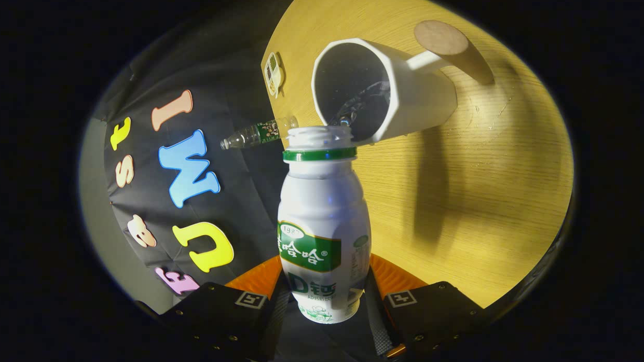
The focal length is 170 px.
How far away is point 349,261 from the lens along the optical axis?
0.272 feet

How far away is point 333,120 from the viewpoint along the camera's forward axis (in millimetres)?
100

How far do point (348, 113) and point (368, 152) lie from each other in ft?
0.463

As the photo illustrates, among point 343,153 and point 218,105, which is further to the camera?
point 218,105

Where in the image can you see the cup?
(386, 93)

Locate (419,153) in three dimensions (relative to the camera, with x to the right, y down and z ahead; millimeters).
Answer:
(97, -33, 150)

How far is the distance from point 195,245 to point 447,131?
100.7 cm

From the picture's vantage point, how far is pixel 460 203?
118 millimetres

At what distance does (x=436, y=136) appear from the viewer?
0.401 feet

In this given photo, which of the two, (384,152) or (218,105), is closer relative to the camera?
(384,152)

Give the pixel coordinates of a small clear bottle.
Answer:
(254, 134)

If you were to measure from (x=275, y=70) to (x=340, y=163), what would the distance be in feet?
1.682

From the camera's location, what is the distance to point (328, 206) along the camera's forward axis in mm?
77

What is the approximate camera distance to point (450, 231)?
0.443 ft

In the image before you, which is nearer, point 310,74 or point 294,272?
point 294,272

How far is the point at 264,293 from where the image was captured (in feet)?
0.231

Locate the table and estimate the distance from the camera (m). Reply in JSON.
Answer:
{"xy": [475, 201], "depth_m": 0.102}

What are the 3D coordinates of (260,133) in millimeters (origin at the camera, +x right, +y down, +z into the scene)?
(-155, -138, 396)

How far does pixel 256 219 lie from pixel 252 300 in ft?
2.439

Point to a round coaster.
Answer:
(449, 45)

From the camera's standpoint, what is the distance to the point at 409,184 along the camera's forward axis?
0.179 metres
